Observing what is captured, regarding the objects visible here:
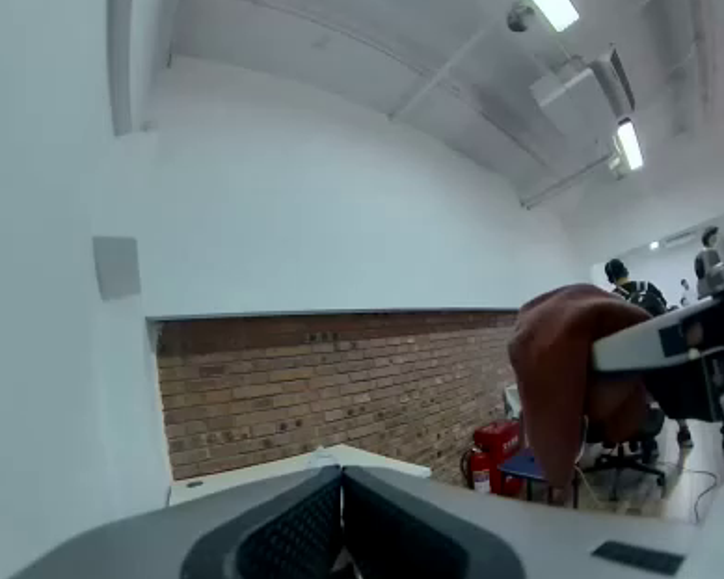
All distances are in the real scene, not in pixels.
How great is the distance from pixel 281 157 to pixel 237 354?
3.799 ft

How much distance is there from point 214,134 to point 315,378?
145.9 cm

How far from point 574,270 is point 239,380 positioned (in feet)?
16.32

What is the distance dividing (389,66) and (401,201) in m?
1.23

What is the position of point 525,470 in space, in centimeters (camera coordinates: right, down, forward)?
(102.6, 107.3, 138.6)

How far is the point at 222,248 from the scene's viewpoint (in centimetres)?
119.5

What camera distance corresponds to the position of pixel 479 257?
7.786 feet

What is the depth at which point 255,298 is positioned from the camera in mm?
1204

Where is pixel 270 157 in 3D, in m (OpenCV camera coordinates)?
(-0.517, -0.778, 1.533)

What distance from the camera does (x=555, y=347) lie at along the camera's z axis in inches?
7.57

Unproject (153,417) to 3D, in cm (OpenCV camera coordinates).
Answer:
(-78.3, 46.7, 82.7)

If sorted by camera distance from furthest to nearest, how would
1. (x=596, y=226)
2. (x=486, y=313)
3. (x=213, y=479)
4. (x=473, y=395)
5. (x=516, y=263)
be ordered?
(x=596, y=226) → (x=516, y=263) → (x=486, y=313) → (x=473, y=395) → (x=213, y=479)

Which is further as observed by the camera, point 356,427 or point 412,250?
point 412,250

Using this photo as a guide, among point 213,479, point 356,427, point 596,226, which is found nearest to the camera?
point 213,479

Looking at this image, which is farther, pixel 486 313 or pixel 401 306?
pixel 486 313

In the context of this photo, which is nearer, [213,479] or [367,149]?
[213,479]

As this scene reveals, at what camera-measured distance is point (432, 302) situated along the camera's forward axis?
1836 mm

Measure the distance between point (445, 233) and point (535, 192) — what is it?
8.185 ft

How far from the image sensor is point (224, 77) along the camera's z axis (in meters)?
1.58

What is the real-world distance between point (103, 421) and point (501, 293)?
2758mm

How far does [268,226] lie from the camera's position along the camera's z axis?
137.0 cm

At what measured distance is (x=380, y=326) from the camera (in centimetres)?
171.8

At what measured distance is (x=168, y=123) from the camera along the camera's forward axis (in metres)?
1.25
